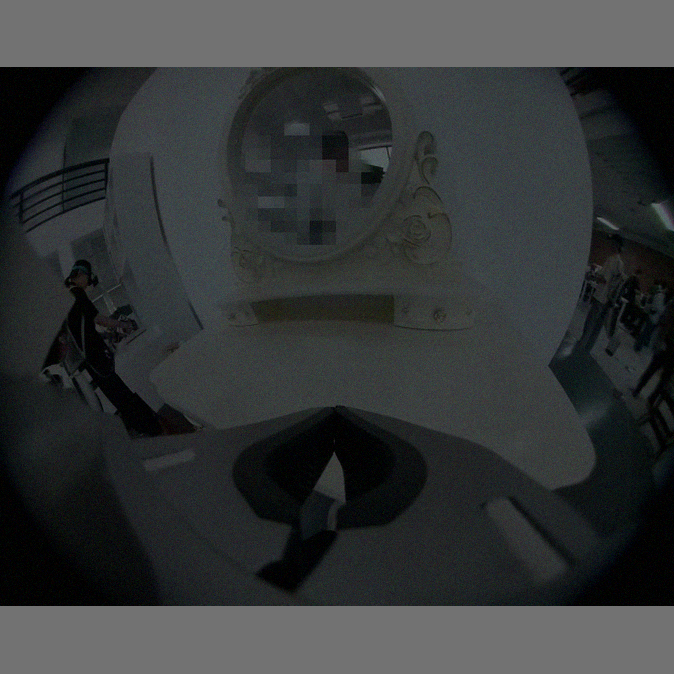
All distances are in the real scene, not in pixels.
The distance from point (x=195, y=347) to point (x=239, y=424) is 39.6 cm.
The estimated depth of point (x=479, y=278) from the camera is 31.4 cm.
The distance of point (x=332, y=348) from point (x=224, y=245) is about 59.2 cm.
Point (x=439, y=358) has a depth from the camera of 24.0 cm.
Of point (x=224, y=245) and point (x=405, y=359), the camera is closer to point (x=405, y=359).
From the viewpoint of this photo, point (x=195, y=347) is 40.9 cm away.
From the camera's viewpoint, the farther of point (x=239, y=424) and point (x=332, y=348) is point (x=332, y=348).
